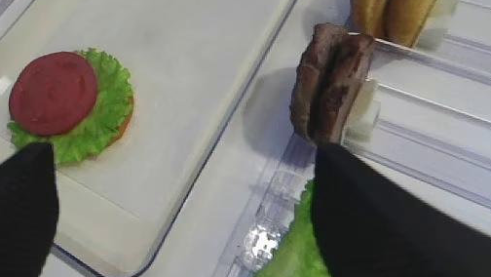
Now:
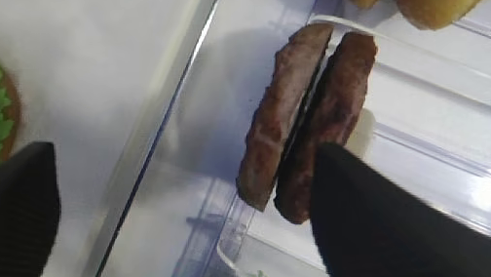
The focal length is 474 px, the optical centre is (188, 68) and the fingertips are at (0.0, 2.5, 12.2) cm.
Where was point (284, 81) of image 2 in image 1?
[319, 34]
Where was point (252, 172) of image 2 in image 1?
[301, 86]
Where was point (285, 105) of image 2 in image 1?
[321, 43]
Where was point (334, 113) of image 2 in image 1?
[348, 53]
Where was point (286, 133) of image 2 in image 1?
[321, 61]
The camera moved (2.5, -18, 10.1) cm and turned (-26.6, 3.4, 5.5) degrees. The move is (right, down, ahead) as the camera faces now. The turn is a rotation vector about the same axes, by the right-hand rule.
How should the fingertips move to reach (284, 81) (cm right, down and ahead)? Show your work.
In image 1: (319, 34)
Lens distortion: small
With the camera's turn undone = (319, 34) rotated by (26.6, -3.4, -5.5) degrees = (292, -225)
Shift in y = -225 - 81 = -306 px
Pixels from centre = -225 - 68 = -293 px
Depth = (focal length * move down - pixels from centre * move ahead) / shift = (474 * (-18) - (-293) * 10.1) / (-306) = (-8532 - (-2959.3)) / (-306) = -5572.7 / (-306) = 18.2 cm
Right of the camera = (x - centre x) * depth / focal length = (284 - 188) * 18.2 / 474 = 3.7 cm
Down from the camera = (y - centre y) * depth / focal length = (81 - 68) * 18.2 / 474 = 0.5 cm
From the fingertips = (right, down, depth) - fingertips = (3.7, 0.5, 18.2) - (0.0, 2.5, 12.2) = (3.7, -2.0, 6.0) cm
Between the fingers? no
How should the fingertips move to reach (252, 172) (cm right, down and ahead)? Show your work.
In image 1: (301, 86)
Lens distortion: small
With the camera's turn undone = (301, 86) rotated by (26.6, -3.4, -5.5) degrees = (271, -157)
Shift in y = -157 - 172 = -329 px
Pixels from centre = -157 - 68 = -225 px
Depth = (focal length * move down - pixels from centre * move ahead) / shift = (474 * (-18) - (-225) * 10.1) / (-329) = (-8532 - (-2272.5)) / (-329) = -6259.5 / (-329) = 19.0 cm
Right of the camera = (x - centre x) * depth / focal length = (252 - 188) * 19.0 / 474 = 2.6 cm
Down from the camera = (y - centre y) * depth / focal length = (172 - 68) * 19.0 / 474 = 4.2 cm
From the fingertips = (right, down, depth) - fingertips = (2.6, 4.2, 19.0) - (0.0, 2.5, 12.2) = (2.6, 1.7, 6.8) cm
Between the fingers? no
